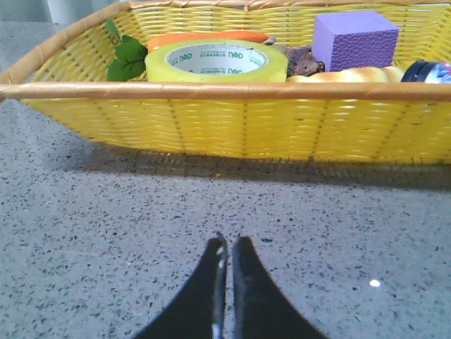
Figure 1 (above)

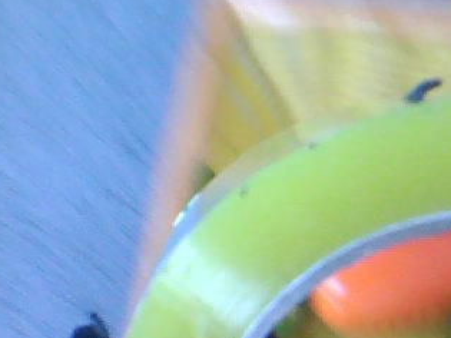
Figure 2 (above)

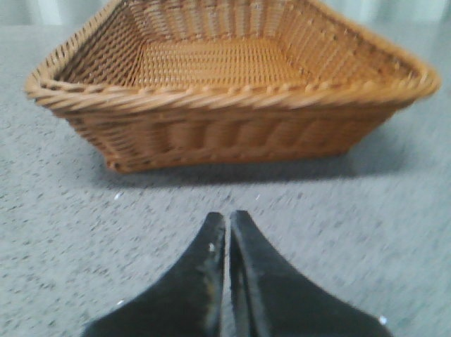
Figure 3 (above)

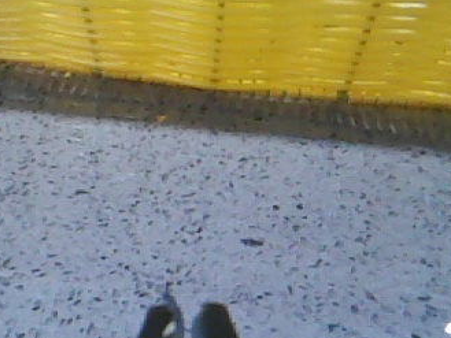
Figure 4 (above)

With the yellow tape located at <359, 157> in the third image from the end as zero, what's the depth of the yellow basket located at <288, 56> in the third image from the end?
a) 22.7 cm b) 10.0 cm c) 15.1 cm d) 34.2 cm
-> a
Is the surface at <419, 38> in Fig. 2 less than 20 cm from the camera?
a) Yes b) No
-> b
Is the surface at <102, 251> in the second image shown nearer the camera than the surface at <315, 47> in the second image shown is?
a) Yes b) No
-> b
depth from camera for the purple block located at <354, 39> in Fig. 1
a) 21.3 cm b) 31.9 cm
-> b
